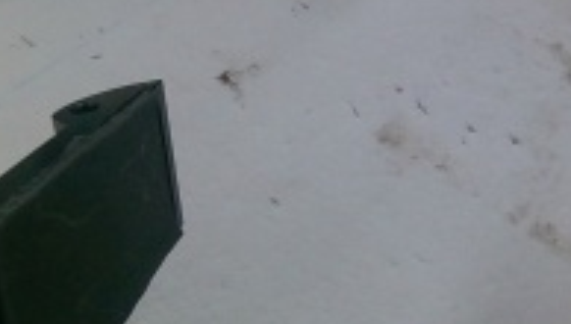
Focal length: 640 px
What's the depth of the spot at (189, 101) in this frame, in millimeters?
190 millimeters
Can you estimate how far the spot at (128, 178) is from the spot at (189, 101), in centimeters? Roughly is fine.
10 centimeters
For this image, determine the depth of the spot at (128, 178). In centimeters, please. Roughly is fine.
9 centimeters
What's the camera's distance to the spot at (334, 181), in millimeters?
177 millimeters
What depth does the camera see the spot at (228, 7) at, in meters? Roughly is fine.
0.21 meters
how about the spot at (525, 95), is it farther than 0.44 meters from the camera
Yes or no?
no
